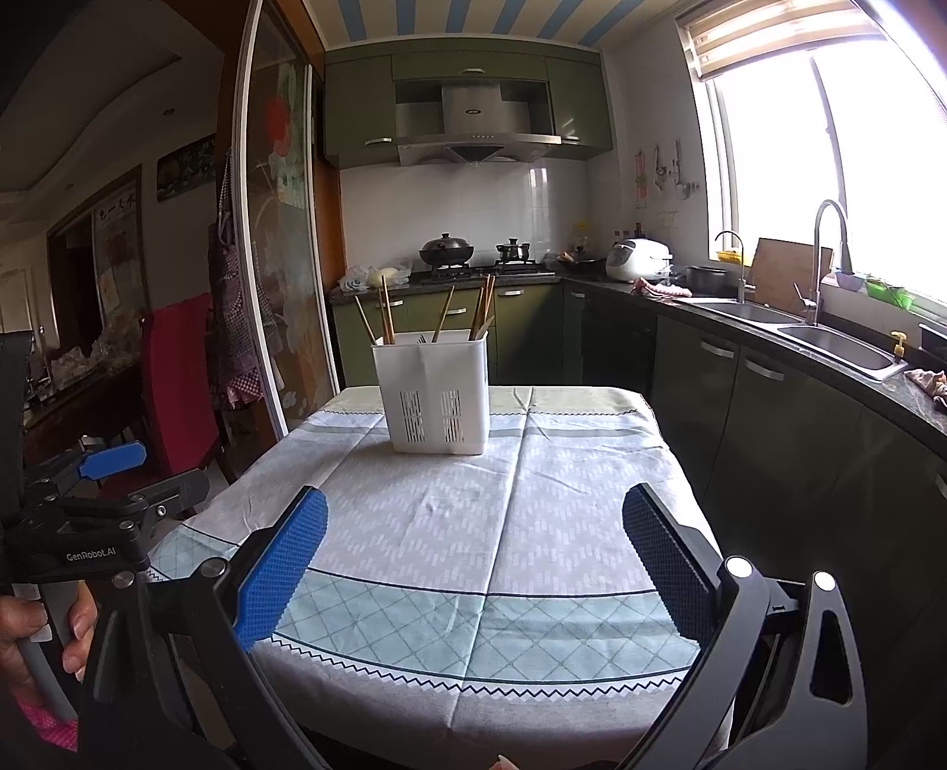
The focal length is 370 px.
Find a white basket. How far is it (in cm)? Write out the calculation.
Pixel: (435, 397)
Edges: (381, 396), (487, 391)
Apparent span = √((487 − 381)² + (396 − 391)²) = 106 px
Real span ≈ 13.9 cm
Depth = focal length × real span / apparent span = 370 × 13.9 / 106 = 48.5 cm
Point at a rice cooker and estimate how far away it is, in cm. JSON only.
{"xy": [633, 257], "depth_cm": 148.6}
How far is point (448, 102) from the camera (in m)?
1.664
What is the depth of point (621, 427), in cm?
51.6
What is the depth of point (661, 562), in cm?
8.2
